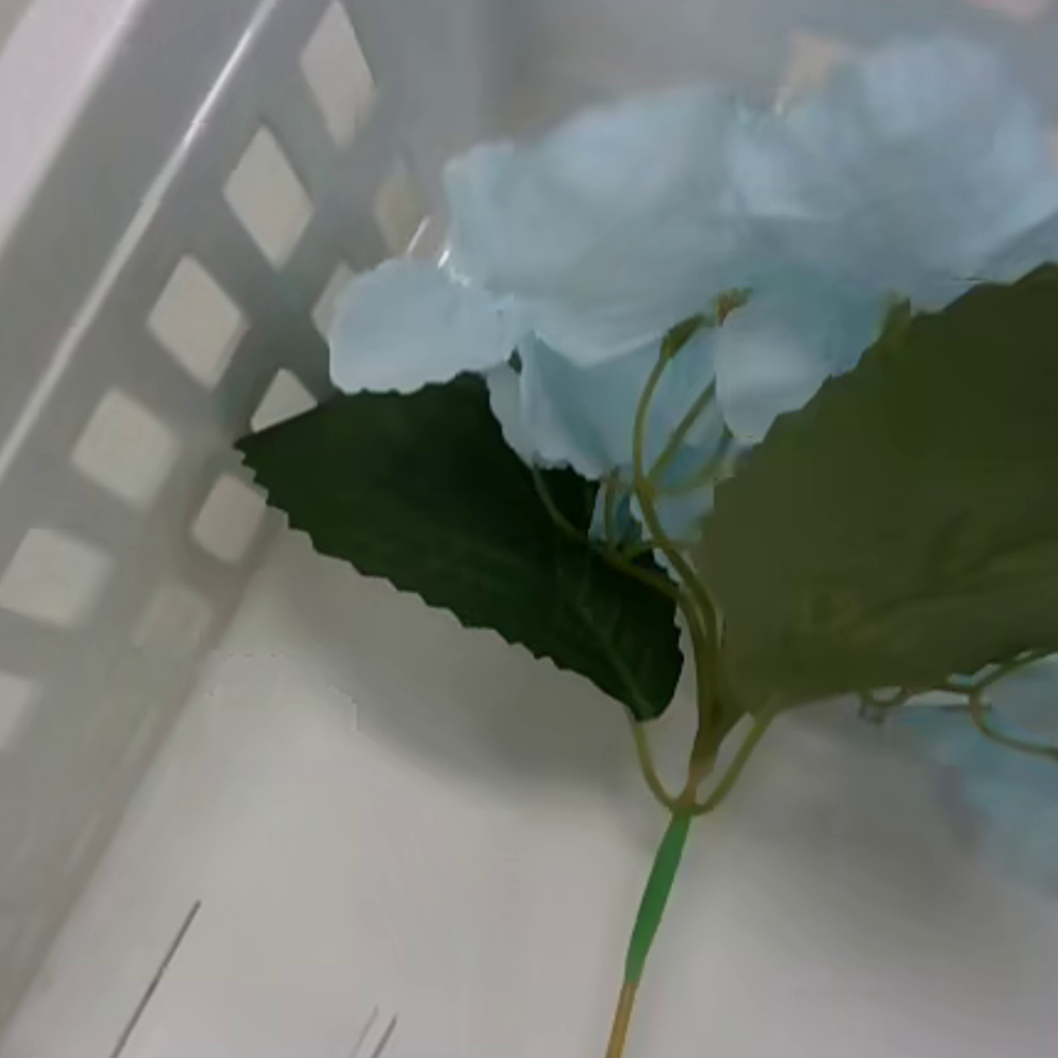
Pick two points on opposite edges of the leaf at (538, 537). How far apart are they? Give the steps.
Actual size ~ 8.1 cm
Opposite edges: (304, 415), (668, 606)
Size in the image = sqrt((668 - 304)**2 + (606 - 415)**2) = 411 px
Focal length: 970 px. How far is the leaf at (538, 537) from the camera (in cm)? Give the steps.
Depth = focal length * actual size / size in the image = 970 * 8.1 / 411 = 19.1 cm
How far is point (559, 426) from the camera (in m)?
0.178
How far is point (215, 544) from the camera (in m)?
0.204
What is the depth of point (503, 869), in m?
0.212
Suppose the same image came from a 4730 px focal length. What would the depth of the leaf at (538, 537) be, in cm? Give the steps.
Depth = focal length * actual size / size in the image = 4730 * 8.1 / 411 = 93.2 cm
